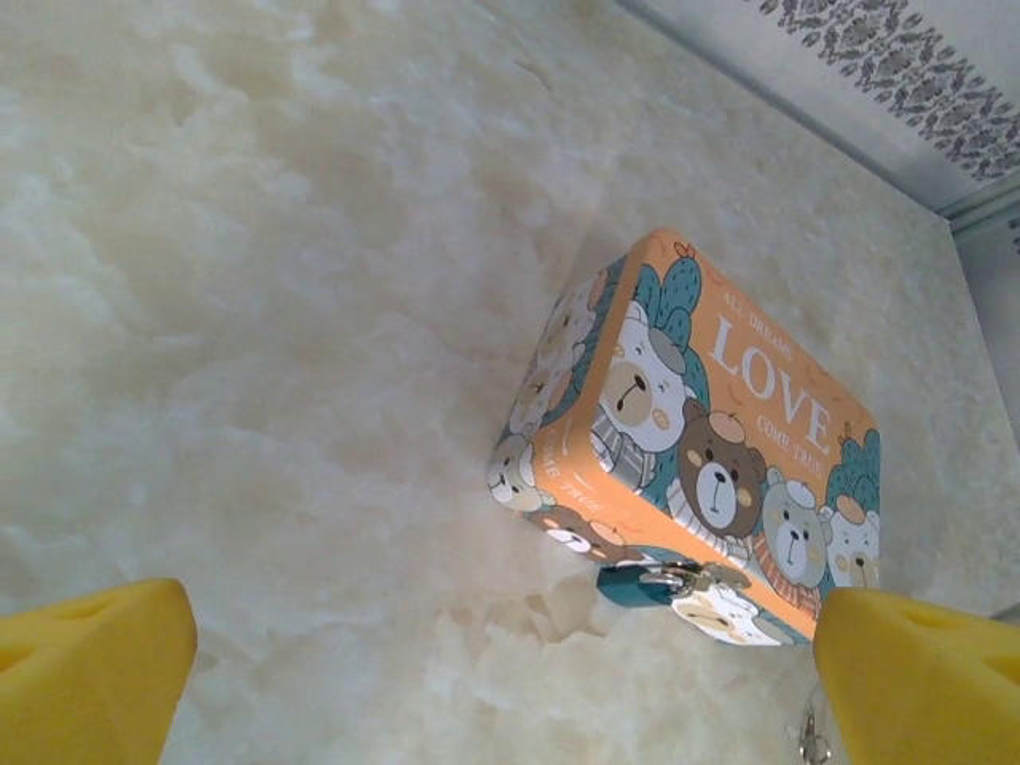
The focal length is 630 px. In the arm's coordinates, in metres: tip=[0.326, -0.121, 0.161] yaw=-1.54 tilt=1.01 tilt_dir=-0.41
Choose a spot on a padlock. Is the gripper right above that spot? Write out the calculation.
Padlock: at (646, 584)
Where the gripper would land: (250, 640)
Error right in the image ≈ 0.157 m
Error up in the image ≈ 0.026 m
Image right, in the arm's axes = (cos(yaw), sin(yaw)) = (cos(-1.54), sin(-1.54)) = (0.031, -1.000)
Image up, in the arm's axes = (-sin(yaw), cos(yaw)) = (1.000, 0.031)
Move = error right · image right + error up · image up = 0.157 · (0.031, -1.000) + 0.026 · (1.000, 0.031) = (0.031, -0.156) m
New position = tip + move = (0.326, -0.121) + (0.031, -0.156) = (0.357, -0.277) m
Distance to move = √(0.031² + (-0.156)²) = 0.159 m
Lined up (within 0.02 m)? 0.159 ≥ 0.02, so no
